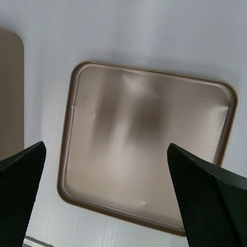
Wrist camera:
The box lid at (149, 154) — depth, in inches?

Around 10 inches.

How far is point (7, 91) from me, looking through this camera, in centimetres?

That's 23 centimetres.

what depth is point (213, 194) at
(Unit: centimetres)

About 9 centimetres from the camera.

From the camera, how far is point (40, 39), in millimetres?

245 millimetres from the camera.

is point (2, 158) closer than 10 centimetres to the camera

No.

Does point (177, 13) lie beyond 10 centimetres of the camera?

Yes.

